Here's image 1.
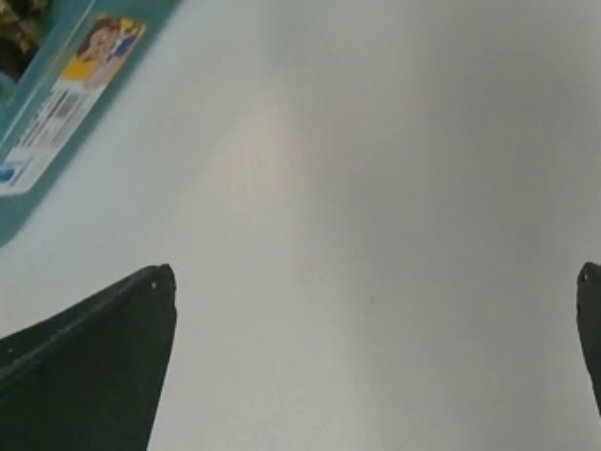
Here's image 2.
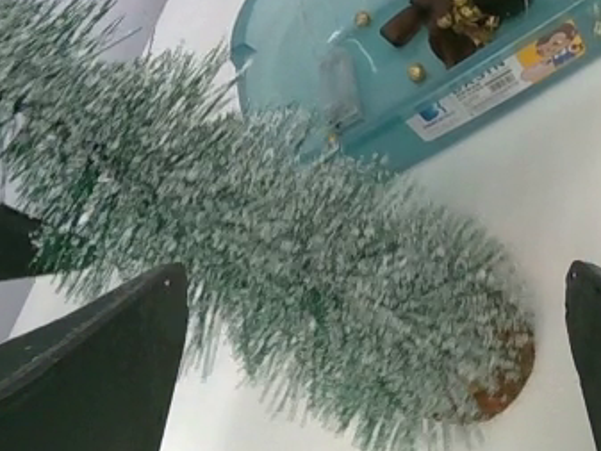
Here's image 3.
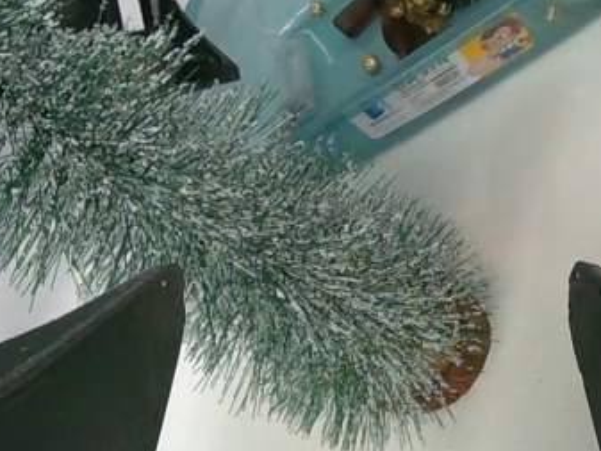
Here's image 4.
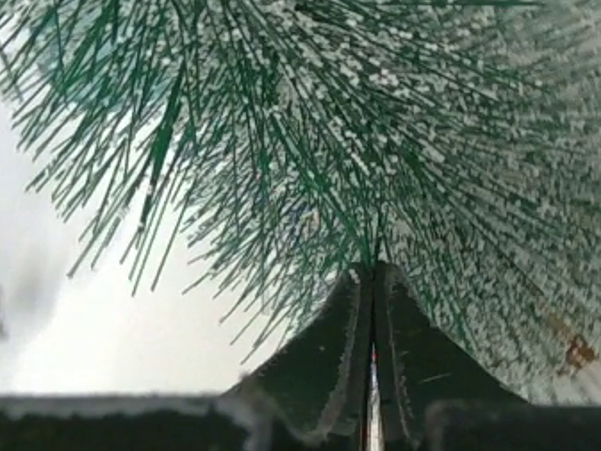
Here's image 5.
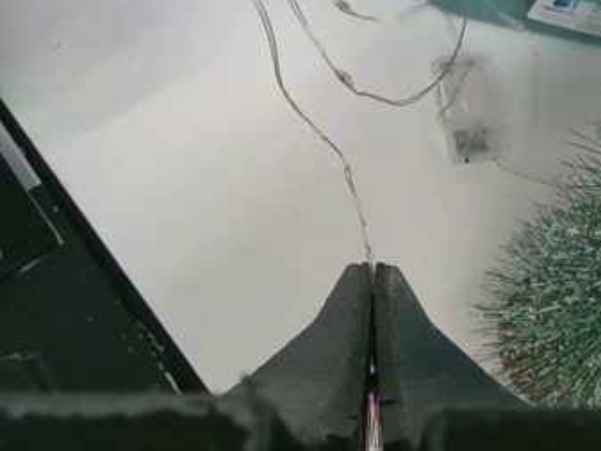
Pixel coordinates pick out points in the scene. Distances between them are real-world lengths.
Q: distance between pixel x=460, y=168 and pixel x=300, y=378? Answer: Looks like 39.6 centimetres.
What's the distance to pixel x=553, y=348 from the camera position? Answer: Roughly 32.9 centimetres from the viewpoint.
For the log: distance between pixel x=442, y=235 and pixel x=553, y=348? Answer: Looks like 13.2 centimetres.
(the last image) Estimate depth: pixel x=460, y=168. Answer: Close to 46.3 centimetres.
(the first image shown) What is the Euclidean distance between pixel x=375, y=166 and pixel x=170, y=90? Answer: Best guess: 13.4 centimetres.
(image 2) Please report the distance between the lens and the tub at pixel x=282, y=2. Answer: Close to 61.3 centimetres.
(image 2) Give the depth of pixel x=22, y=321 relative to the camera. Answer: 78.4 centimetres or so.
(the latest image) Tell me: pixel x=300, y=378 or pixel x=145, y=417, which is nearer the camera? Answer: Pixel x=145, y=417 is nearer.
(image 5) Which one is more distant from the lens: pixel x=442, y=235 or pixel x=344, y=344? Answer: I think pixel x=442, y=235.
